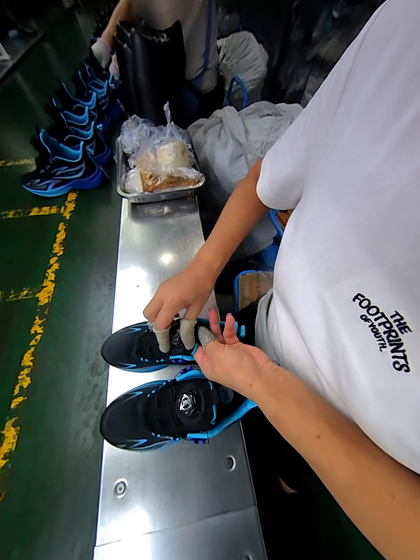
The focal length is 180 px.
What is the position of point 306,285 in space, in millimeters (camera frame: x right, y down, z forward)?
(100, 6, 189)

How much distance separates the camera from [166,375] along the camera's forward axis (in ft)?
1.180

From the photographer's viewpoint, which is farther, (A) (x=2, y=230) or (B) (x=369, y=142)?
(A) (x=2, y=230)

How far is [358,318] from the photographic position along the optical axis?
0.497 feet

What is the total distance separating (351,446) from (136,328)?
1.094ft

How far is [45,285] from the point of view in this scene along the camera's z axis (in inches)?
18.27

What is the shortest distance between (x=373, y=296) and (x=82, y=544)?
0.514 m

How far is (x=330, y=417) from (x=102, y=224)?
27.09 inches

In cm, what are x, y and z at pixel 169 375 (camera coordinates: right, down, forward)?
(-8.0, 18.8, 36.0)

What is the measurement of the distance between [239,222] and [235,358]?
0.201 metres

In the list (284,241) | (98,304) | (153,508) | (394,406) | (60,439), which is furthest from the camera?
(98,304)

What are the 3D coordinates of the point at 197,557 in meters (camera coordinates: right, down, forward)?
(-0.018, 0.391, 0.258)

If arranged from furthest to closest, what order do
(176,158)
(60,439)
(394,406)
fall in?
(176,158) > (60,439) > (394,406)

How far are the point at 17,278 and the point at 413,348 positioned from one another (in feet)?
2.615

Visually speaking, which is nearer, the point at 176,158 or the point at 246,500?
the point at 246,500

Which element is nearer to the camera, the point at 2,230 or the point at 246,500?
the point at 246,500

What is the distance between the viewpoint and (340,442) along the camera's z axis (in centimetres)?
17.1

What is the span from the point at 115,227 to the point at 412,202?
63.9cm

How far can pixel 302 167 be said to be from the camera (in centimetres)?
20.6

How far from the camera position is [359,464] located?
161 mm

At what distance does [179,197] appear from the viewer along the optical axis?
1.913ft

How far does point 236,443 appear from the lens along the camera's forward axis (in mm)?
316

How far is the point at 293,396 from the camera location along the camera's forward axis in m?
0.195
